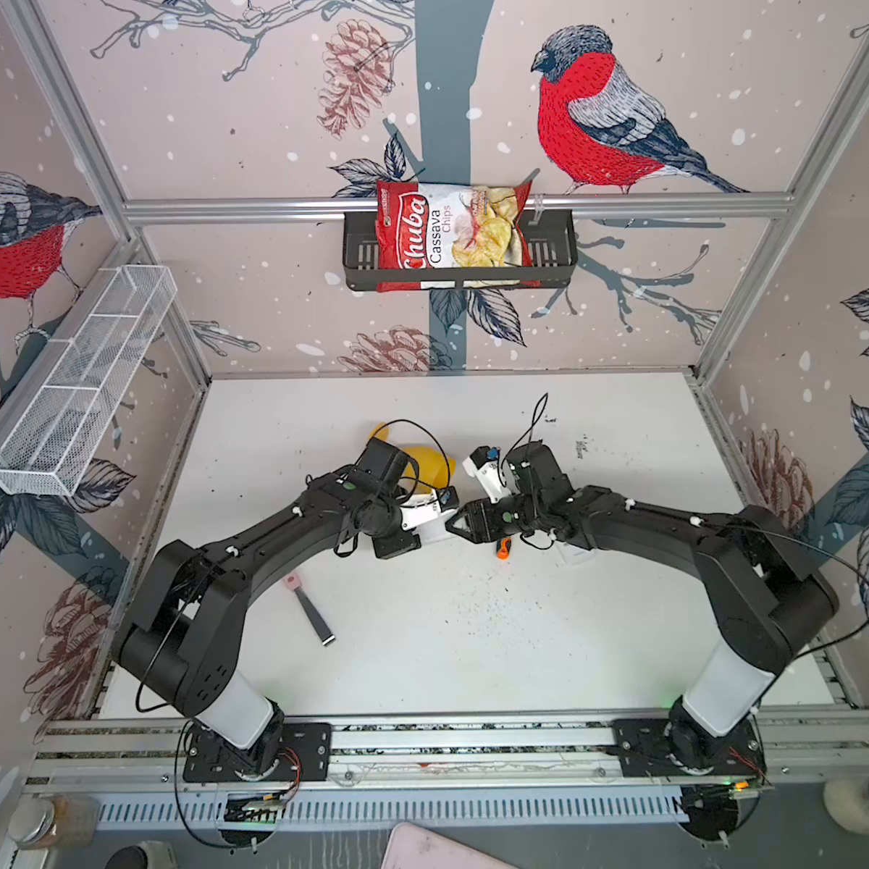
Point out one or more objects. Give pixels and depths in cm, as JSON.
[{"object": "red cassava chips bag", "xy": [427, 233], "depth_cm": 88.4}]
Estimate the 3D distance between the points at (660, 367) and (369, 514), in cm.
92.5
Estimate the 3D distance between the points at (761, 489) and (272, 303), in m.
1.09
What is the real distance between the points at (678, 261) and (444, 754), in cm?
98.8
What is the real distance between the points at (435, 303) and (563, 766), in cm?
86.3
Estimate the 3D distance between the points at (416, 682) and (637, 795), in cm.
33.4
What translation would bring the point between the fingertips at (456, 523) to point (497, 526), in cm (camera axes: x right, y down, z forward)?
5.8, -1.2, -8.5
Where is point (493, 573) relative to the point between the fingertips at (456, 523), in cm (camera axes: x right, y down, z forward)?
6.6, 9.2, 2.4
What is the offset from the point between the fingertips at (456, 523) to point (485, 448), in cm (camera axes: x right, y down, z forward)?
4.4, -13.1, -4.6
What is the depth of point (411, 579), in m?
0.91
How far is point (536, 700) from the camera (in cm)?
79.4
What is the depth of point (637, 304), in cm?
114.7
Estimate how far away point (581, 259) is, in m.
1.07
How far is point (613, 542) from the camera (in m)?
0.64
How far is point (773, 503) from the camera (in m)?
1.04
